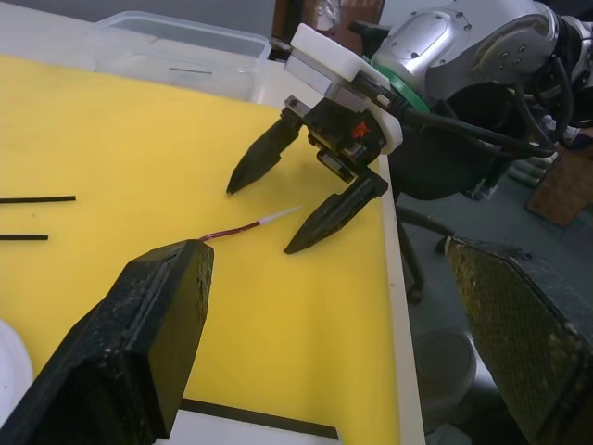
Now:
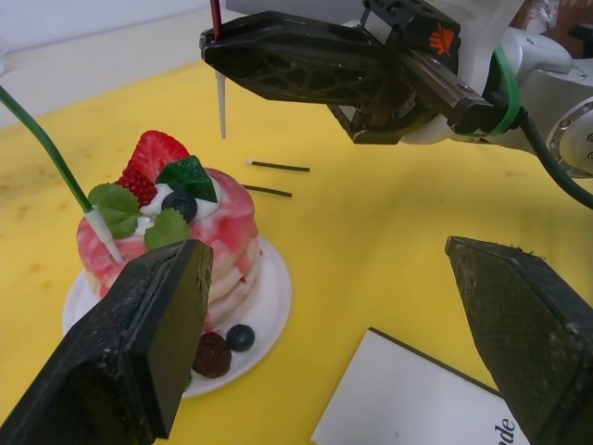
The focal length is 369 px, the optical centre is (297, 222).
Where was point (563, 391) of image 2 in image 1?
on the gripper
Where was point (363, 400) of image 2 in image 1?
out of view
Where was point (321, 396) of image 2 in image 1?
out of view
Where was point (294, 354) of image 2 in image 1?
out of view
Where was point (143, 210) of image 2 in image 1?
out of view
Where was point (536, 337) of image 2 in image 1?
on the gripper
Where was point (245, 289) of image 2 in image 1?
out of view
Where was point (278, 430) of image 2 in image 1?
out of view
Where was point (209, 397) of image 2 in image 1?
out of view
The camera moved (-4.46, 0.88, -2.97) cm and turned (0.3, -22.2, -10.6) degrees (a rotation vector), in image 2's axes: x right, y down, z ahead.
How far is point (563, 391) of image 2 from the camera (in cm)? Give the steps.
Same point in image 1: it moves with the camera, so can't triangulate
Depth by eye ~ 6.0 cm
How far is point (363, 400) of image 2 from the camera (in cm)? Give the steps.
Same point in image 1: out of view, so can't triangulate
Depth by eye ~ 17.5 cm
